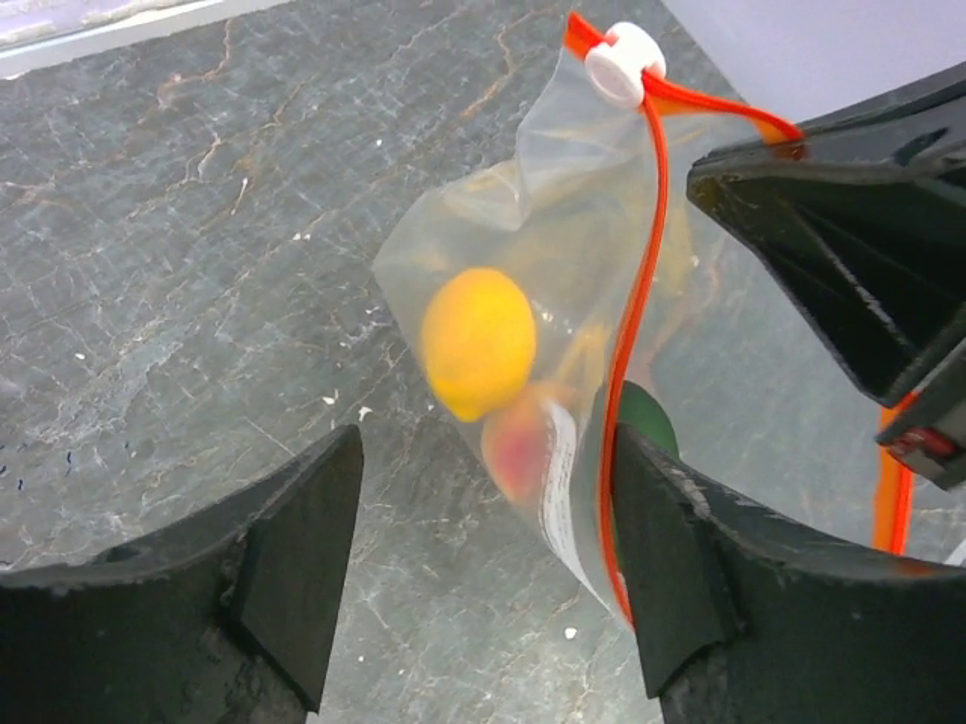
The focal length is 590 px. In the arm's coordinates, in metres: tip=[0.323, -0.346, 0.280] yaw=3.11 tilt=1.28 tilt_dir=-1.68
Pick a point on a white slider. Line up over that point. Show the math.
White slider: at (615, 67)
Where the gripper would land: (396, 538)
Gap right in the image ≈ 0.016 m
Gap up in the image ≈ 0.066 m
Image right, in the arm's axes = (cos(yaw), sin(yaw)) = (cos(3.11), sin(3.11)) = (-1.000, 0.032)
Image up, in the arm's axes = (-sin(yaw), cos(yaw)) = (-0.032, -1.000)
Move = gap right × image right + gap up × image up = 0.016 × (-1.000, 0.032) + 0.066 × (-0.032, -1.000) = (-0.018, -0.065) m
New position = tip + move = (0.323, -0.346) + (-0.018, -0.065) = (0.305, -0.411) m
Distance to move = √((-0.018)² + (-0.065)²) = 0.067 m
Lined up already (within 0.02 m)? 0.067 ≥ 0.02, so no
